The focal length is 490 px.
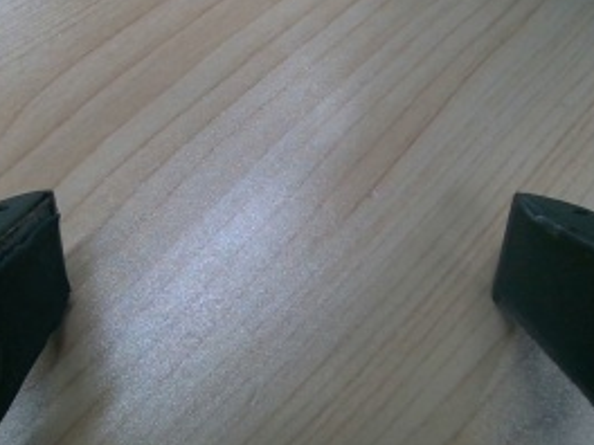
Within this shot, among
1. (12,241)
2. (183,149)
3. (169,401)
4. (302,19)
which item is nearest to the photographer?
(12,241)

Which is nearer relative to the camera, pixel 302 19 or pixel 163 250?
pixel 163 250

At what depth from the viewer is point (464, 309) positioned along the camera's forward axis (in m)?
0.105

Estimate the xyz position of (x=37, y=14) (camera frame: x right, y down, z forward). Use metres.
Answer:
(-0.070, -0.056, 0.125)

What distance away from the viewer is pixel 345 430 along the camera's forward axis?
9.3 centimetres

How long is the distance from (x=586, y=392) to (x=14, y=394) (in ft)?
0.273

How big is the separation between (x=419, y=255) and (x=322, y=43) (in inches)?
2.42

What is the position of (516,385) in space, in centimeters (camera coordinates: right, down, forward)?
(4.3, 3.2, 10.0)

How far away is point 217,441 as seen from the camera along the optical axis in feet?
0.293

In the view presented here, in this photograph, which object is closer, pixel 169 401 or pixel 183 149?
pixel 169 401

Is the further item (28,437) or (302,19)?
(302,19)

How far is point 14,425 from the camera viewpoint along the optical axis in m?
0.086

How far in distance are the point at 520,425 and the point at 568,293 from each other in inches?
1.44

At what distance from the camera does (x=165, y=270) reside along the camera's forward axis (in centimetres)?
10.1

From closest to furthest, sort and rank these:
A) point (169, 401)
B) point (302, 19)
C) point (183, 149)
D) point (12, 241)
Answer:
point (12, 241)
point (169, 401)
point (183, 149)
point (302, 19)

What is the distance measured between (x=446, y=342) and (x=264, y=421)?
1.57 inches

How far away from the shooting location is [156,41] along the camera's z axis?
0.125 metres

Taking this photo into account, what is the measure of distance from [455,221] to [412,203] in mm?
10

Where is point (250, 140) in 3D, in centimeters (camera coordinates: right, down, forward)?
(-1.1, -2.0, 11.6)

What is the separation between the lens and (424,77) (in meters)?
0.129

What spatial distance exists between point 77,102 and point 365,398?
9.4cm

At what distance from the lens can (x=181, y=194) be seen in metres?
0.108

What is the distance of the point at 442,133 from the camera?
0.123 metres
